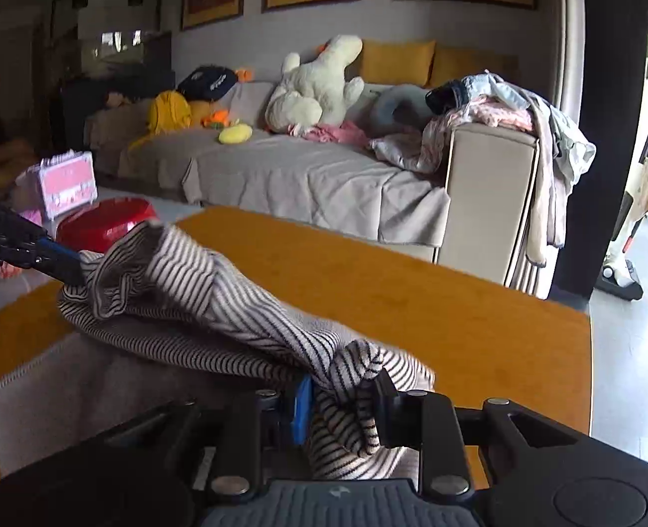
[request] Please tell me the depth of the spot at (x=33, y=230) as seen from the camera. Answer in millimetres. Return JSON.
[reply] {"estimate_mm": 235}
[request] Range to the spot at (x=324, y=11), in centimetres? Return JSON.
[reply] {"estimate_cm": 177.1}
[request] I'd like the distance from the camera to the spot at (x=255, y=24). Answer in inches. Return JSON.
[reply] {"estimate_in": 80.0}
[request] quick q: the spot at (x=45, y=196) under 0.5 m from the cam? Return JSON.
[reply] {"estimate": false}
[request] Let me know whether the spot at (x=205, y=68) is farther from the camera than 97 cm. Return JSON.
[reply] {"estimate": true}
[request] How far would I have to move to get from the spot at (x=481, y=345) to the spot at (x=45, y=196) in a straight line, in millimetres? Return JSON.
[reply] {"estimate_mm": 1159}
